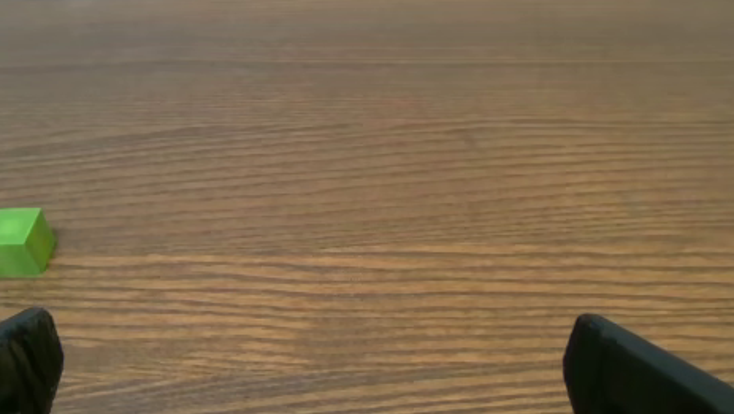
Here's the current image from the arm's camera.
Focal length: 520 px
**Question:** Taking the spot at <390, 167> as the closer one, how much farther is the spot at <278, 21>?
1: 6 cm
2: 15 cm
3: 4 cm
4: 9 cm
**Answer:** 2

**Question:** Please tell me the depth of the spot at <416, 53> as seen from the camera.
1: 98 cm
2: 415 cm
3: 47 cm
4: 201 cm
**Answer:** 3

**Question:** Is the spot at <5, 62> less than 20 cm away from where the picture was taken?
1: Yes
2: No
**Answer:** 2

